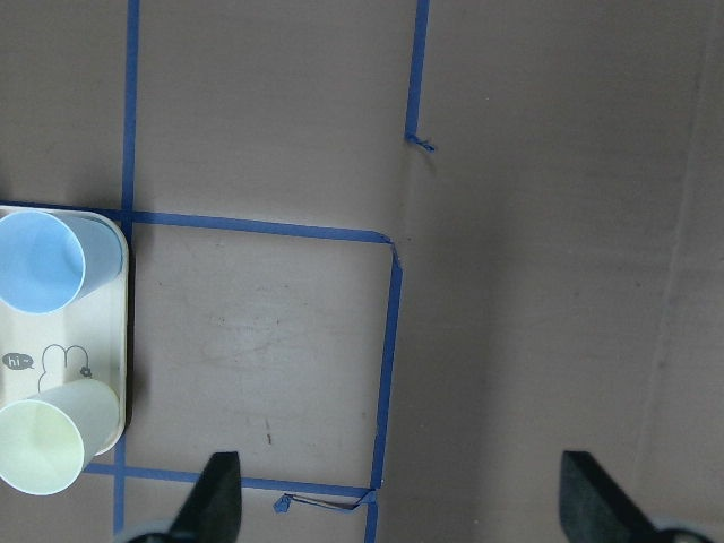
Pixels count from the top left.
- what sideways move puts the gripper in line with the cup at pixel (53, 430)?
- left: 0.292 m
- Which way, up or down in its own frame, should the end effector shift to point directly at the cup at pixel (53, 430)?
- down
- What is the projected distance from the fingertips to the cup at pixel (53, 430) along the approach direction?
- about 0.292 m
